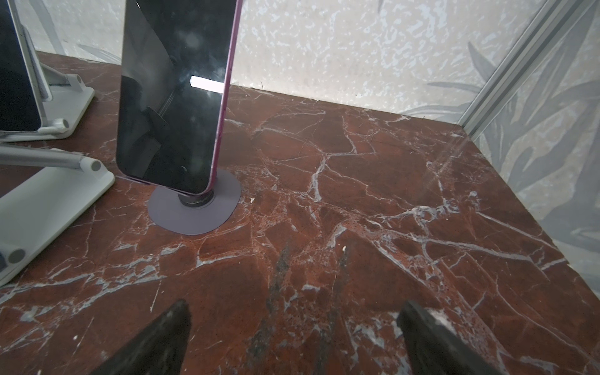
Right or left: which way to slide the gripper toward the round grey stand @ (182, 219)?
left
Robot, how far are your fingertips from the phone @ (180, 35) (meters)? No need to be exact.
0.16 m
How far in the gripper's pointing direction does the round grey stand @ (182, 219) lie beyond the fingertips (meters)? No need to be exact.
0.10 m
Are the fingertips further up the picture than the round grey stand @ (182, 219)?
no
